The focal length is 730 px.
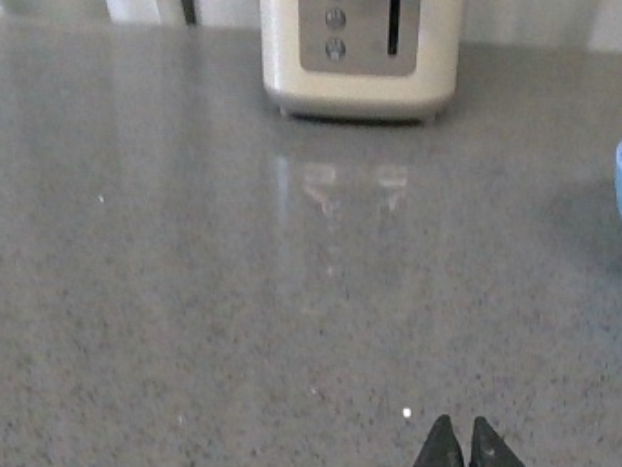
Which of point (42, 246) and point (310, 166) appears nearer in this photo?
point (42, 246)

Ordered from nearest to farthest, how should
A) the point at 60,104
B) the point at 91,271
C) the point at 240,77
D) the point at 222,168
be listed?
1. the point at 91,271
2. the point at 222,168
3. the point at 60,104
4. the point at 240,77

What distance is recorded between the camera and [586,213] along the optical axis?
44.8 cm

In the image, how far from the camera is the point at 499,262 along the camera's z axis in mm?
399

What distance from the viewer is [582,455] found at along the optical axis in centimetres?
27.4

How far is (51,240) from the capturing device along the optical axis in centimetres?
42.8

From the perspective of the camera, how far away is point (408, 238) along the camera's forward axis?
1.390ft

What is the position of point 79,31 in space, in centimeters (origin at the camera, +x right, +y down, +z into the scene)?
(-24.7, -21.5, 82.5)

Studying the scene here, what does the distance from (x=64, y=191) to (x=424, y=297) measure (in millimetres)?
251

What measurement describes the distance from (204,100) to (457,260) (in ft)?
1.029

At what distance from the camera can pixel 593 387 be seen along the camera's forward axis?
0.307 metres

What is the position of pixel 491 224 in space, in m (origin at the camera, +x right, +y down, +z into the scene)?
(0.111, -0.006, 0.438)

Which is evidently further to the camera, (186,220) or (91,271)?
(186,220)

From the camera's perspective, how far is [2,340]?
13.63 inches

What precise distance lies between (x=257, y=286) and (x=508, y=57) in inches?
19.09

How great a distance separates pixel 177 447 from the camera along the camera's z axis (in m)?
0.284

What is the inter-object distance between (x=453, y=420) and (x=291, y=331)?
93 mm

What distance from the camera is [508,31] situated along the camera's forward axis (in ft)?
2.554

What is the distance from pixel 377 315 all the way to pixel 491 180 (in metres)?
0.179

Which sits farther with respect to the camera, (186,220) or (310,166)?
(310,166)

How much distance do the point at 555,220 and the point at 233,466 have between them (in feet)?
0.867

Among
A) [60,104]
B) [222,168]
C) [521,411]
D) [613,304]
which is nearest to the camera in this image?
[521,411]

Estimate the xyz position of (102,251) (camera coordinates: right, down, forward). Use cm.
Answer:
(-11.5, 1.1, 41.7)
